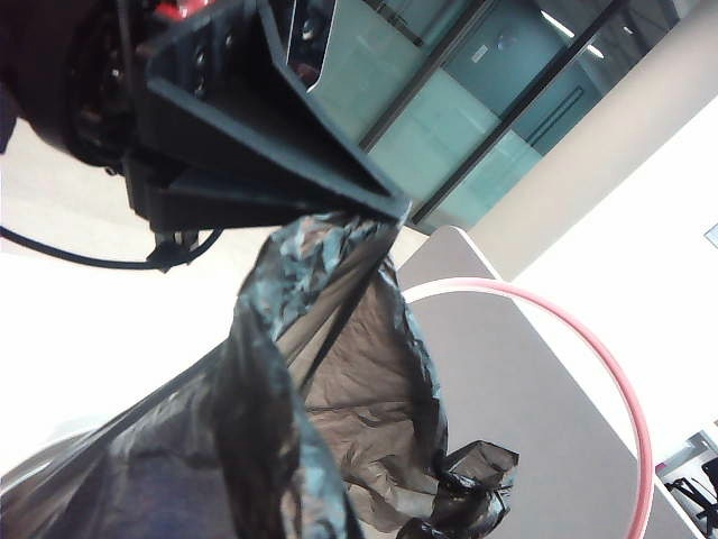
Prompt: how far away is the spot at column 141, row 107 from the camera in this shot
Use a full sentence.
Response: From the lens, the spot at column 141, row 107 is about 0.5ft away.

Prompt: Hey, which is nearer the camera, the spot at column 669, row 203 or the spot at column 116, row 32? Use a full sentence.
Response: The spot at column 669, row 203 and the spot at column 116, row 32 differ in depth, and the closer of them is the spot at column 116, row 32.

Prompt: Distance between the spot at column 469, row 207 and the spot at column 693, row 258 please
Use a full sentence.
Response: The estimated distance from the spot at column 693, row 258 to the spot at column 469, row 207 is 9.2ft.

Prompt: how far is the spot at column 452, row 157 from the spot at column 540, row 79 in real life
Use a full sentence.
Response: The spot at column 540, row 79 and the spot at column 452, row 157 are 2.9ft apart.

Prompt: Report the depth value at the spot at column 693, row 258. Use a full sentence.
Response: The estimated depth of the spot at column 693, row 258 from the camera is 5.9ft.

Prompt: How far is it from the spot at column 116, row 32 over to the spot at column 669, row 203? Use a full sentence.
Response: The spot at column 116, row 32 and the spot at column 669, row 203 are 6.4ft apart.

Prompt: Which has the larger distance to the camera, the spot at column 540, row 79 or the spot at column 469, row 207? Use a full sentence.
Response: Of the spot at column 540, row 79 and the spot at column 469, row 207, the one farther from the camera is the spot at column 469, row 207.

